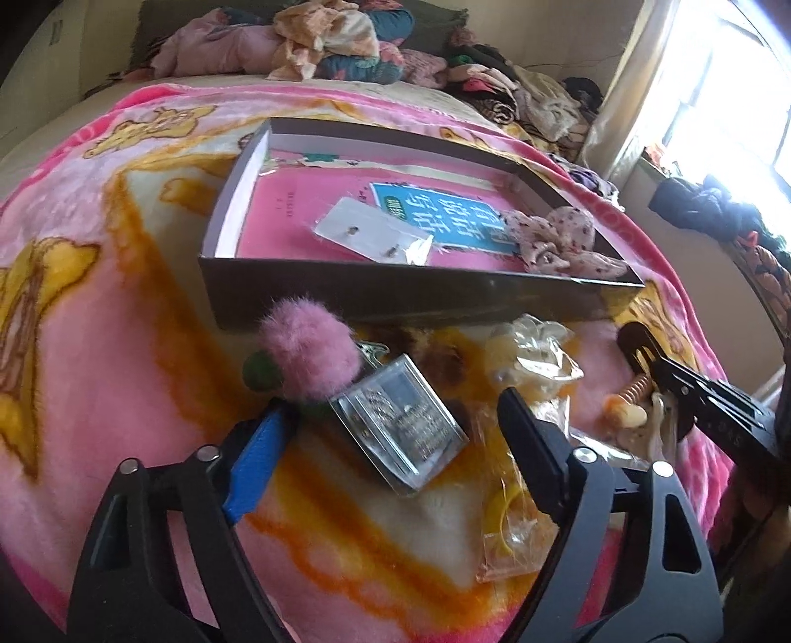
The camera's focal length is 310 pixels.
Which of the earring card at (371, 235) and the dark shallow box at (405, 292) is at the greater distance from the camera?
earring card
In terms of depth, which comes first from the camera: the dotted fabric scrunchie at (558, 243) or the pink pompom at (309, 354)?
pink pompom
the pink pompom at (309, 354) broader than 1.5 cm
Yes.
